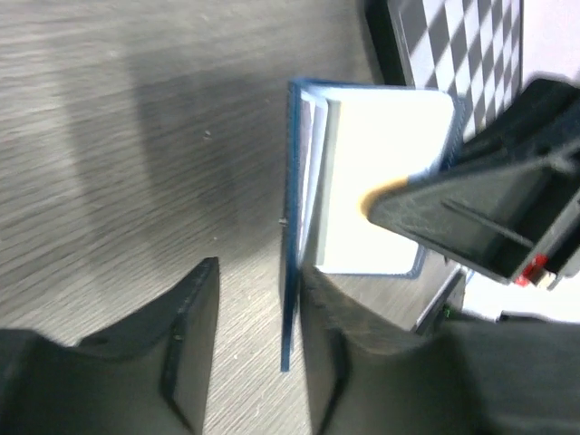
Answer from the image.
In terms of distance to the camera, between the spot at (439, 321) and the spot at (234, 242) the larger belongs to the spot at (439, 321).
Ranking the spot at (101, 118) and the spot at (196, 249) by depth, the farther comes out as the spot at (196, 249).
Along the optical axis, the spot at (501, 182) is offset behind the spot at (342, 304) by 93 mm.
